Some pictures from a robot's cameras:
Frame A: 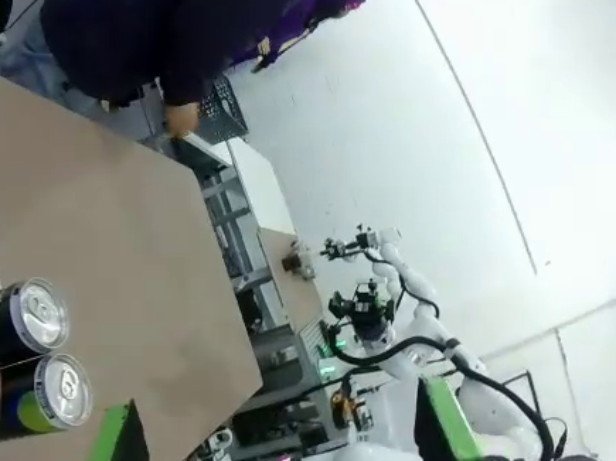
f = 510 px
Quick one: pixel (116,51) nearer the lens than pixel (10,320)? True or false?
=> False.
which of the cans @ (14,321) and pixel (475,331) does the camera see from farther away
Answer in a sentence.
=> The more distant is pixel (475,331).
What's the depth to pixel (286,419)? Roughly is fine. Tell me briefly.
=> Depth: 3.0 metres.
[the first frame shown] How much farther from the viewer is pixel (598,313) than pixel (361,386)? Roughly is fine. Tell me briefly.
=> 0.6 metres, approximately.
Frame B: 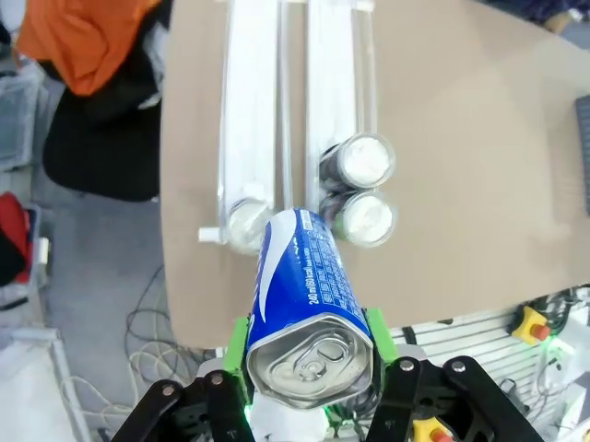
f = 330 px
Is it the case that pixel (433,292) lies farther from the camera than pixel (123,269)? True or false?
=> False.
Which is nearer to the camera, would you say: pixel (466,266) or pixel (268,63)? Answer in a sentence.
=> I'd say pixel (268,63).
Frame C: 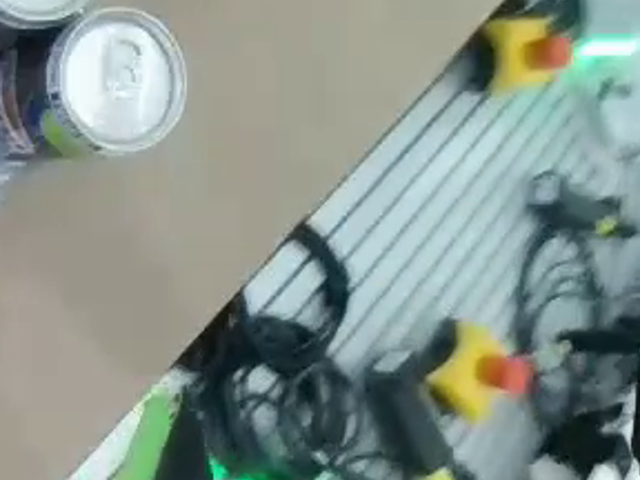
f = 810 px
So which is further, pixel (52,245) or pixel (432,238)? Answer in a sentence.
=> That's pixel (432,238).
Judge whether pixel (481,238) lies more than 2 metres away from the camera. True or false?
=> False.
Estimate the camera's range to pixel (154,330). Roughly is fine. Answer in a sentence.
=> The depth is 0.5 metres.
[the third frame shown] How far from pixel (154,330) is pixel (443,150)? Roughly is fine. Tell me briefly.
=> ~0.5 metres
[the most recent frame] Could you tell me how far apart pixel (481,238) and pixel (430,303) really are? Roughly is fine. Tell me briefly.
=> Somewhere around 0.1 metres.
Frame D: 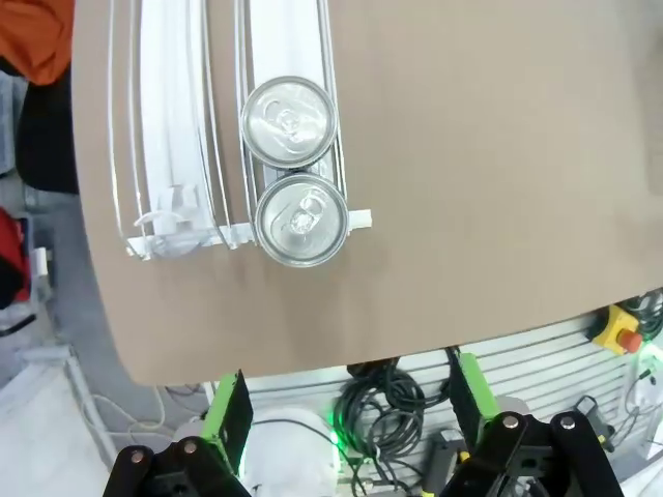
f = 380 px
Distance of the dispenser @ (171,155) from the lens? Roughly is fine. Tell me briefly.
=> Somewhere near 0.3 metres.
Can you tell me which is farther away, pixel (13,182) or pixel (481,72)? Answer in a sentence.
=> The more distant is pixel (13,182).
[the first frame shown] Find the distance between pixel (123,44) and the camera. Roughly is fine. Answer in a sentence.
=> It's 0.9 metres away.
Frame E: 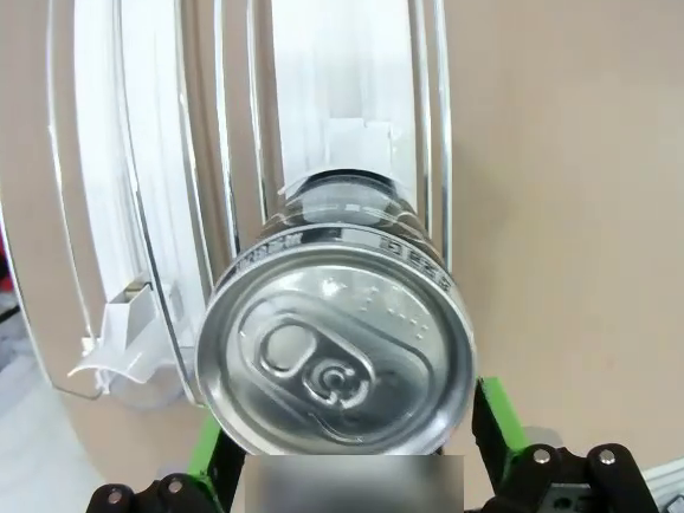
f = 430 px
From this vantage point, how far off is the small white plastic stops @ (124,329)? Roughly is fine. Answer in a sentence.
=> That's 0.2 metres.
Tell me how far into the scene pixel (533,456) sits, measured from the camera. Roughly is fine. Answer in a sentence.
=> That's 0.1 metres.
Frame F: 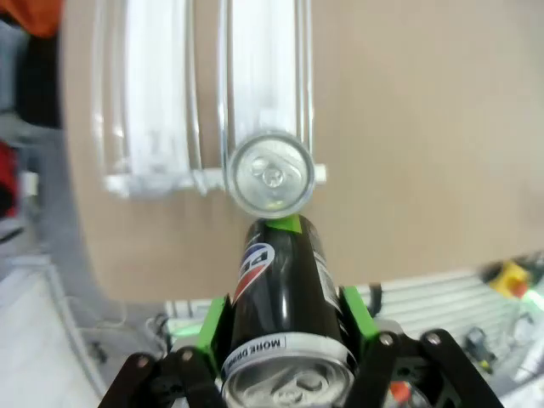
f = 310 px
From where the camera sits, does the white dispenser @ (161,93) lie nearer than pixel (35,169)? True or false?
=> True.
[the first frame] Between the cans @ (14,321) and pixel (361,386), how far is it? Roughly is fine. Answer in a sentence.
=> My estimate is 3.1 metres.
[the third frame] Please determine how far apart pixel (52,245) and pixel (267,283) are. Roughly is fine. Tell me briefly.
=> Looks like 0.3 metres.
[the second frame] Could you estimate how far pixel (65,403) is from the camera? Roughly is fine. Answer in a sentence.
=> Its depth is about 1.2 metres.
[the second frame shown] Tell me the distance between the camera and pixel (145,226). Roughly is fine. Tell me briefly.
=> Close to 1.3 metres.
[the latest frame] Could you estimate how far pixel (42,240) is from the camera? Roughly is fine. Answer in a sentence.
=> That's 1.3 metres.
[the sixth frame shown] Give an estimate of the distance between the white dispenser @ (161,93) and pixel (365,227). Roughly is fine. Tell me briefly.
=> About 0.3 metres.
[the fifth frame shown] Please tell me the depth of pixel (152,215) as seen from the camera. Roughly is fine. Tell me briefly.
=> Around 0.2 metres.
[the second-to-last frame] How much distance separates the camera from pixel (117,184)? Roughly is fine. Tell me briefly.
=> 0.2 metres or so.
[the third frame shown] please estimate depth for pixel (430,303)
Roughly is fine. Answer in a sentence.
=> That's 0.8 metres.
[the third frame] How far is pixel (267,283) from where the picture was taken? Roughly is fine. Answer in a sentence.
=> The depth is 0.7 metres.
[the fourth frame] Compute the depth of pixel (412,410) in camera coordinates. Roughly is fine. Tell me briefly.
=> Around 0.5 metres.
